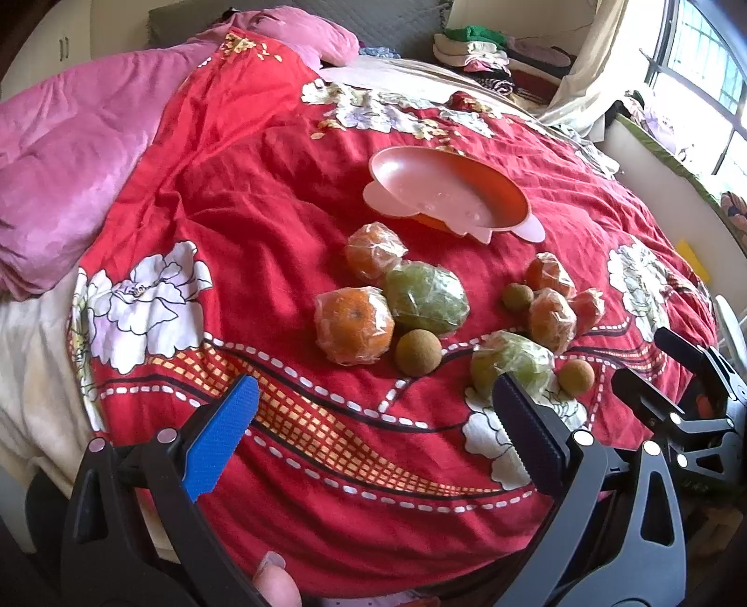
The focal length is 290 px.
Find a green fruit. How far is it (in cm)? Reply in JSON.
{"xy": [424, 296], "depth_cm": 15.8}
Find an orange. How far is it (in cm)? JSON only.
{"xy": [354, 321], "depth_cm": 13.5}
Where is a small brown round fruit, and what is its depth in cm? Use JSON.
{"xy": [419, 349], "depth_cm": 14.9}
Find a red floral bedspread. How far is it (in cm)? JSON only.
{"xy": [382, 481], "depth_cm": 12.0}
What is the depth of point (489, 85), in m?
1.221
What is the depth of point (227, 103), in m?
0.266
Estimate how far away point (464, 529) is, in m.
0.110
